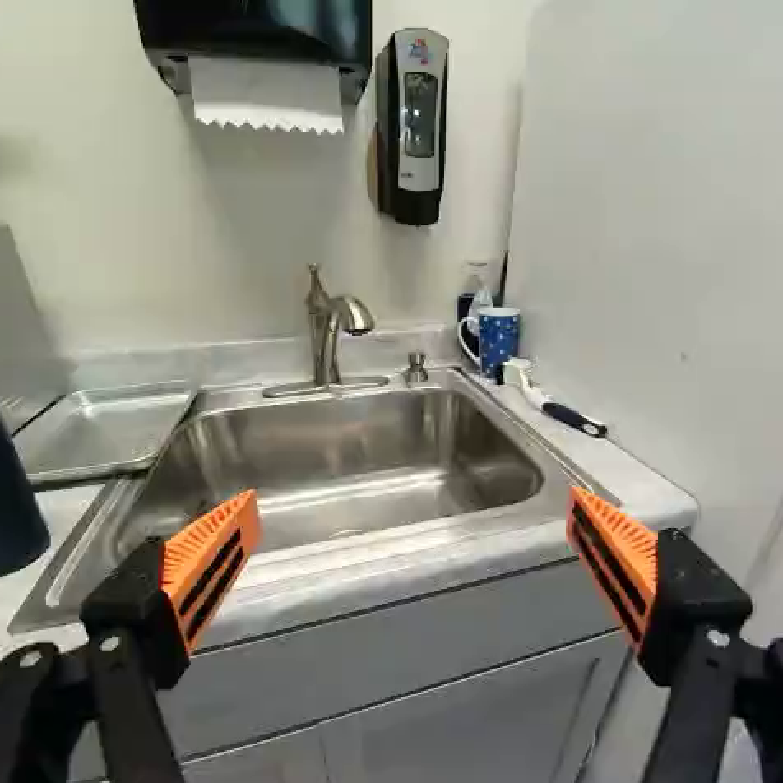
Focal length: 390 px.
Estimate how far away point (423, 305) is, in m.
0.924
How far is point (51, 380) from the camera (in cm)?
69.4
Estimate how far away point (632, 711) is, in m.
0.598
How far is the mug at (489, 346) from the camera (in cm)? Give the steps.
Physical span ≈ 14.9 cm
Opposite edges: (489, 306), (489, 377)
Span in the image = 377 − 306 = 71 px
Distance from the camera = focal length × physical span ÷ span in the image = 390 × 14.9 ÷ 71 = 81.8 cm
